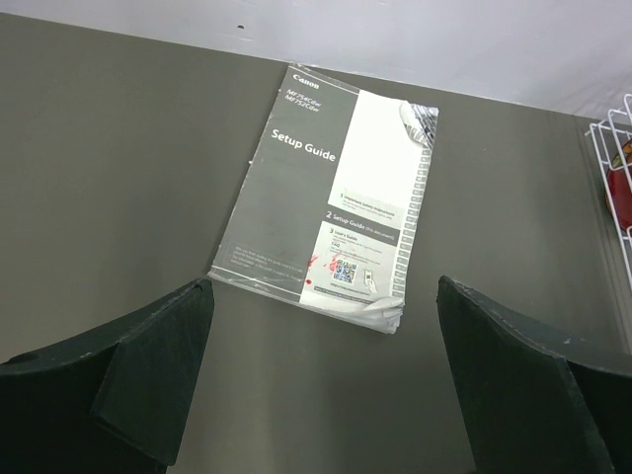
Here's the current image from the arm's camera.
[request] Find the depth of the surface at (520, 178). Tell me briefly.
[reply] Depth: 49.8 cm.
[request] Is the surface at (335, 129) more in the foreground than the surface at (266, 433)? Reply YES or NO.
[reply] NO
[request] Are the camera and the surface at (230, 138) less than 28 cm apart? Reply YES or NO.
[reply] NO
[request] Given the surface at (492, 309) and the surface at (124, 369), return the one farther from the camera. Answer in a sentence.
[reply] The surface at (492, 309) sits farther back.
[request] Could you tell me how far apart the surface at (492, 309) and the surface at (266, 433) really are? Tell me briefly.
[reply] roughly 27.6 cm
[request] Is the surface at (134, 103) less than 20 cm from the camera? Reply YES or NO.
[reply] NO
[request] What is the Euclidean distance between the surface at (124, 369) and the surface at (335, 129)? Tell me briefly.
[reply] About 37.0 cm.
